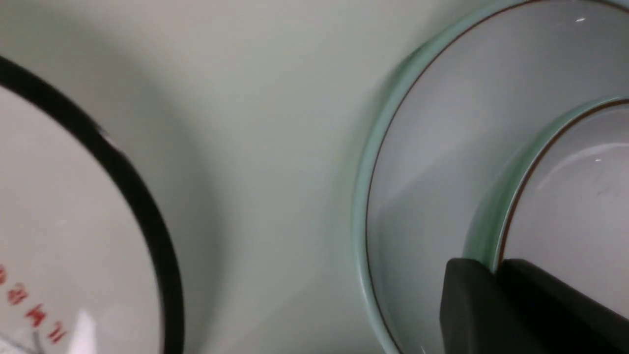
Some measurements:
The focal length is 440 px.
the plate at (422,162) camera range:
7.2 inches.
measured distance the plate at (422,162) to pixel (435,177):
0.3 inches.
Euclidean distance pixel (446,170) to pixel (163,82):
4.6 inches.
more remote of pixel (119,193) and pixel (611,44):
Pixel (611,44).
